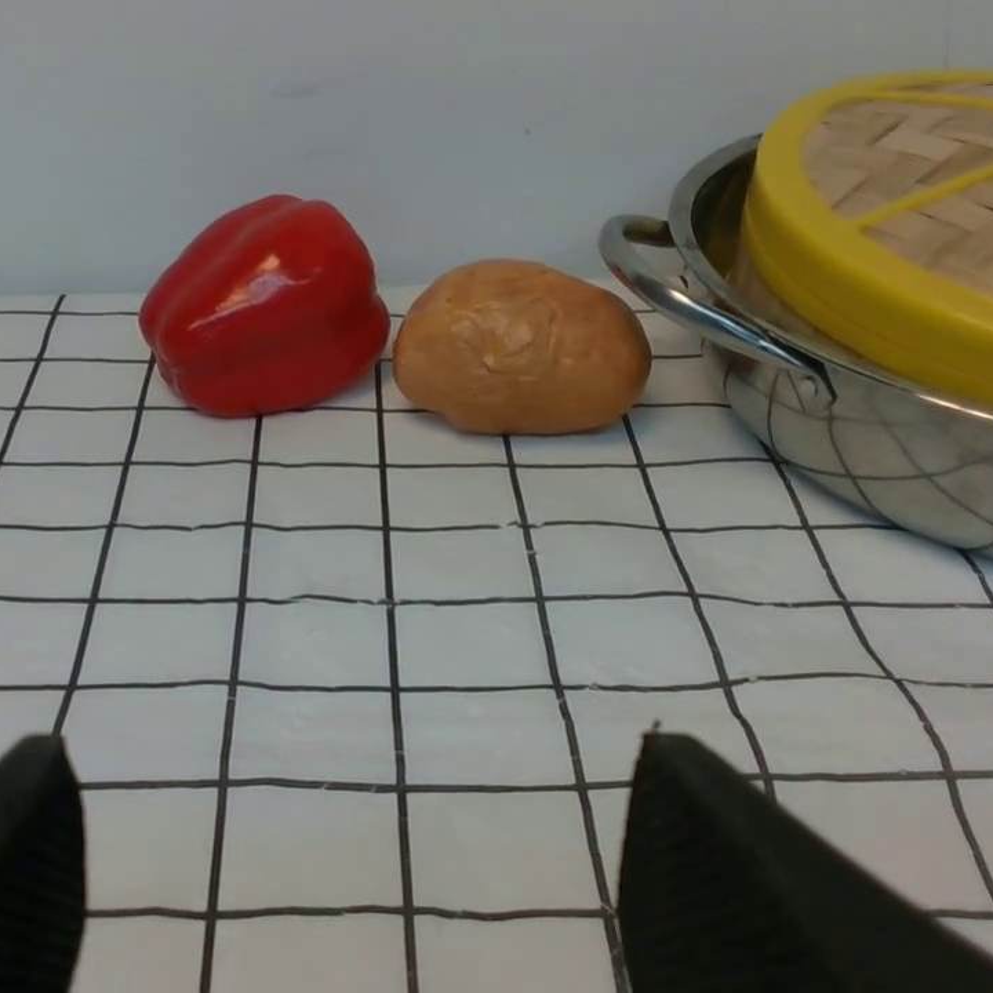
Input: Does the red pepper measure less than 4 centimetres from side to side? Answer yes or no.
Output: No.
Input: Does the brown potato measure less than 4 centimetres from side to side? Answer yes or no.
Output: No.
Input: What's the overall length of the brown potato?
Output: 9.0 centimetres.
